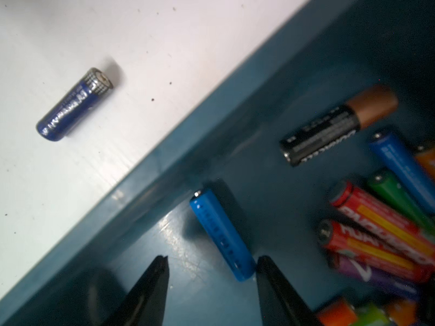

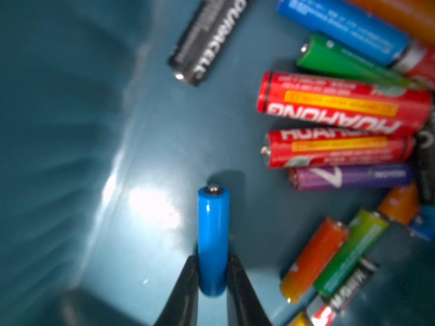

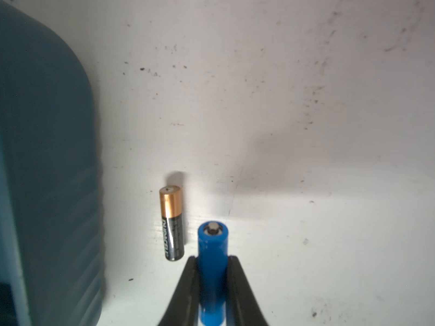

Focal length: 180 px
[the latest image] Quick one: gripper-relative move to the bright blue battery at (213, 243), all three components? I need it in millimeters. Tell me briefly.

It's 2 millimeters to the right, 24 millimeters up and 7 millimeters back.

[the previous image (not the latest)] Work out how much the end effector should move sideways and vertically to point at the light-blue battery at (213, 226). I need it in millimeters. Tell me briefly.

Translate 2 millimeters to the right and 31 millimeters up.

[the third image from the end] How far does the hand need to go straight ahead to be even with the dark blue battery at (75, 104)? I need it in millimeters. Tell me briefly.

Approx. 38 millimeters.

